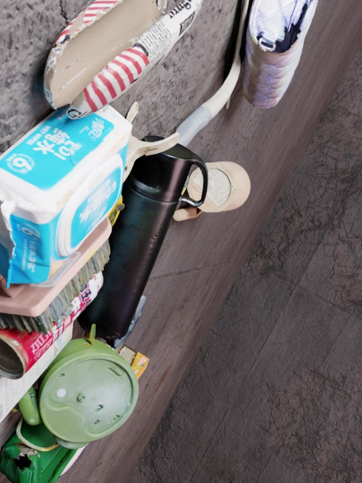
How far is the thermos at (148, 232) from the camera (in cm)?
71.3
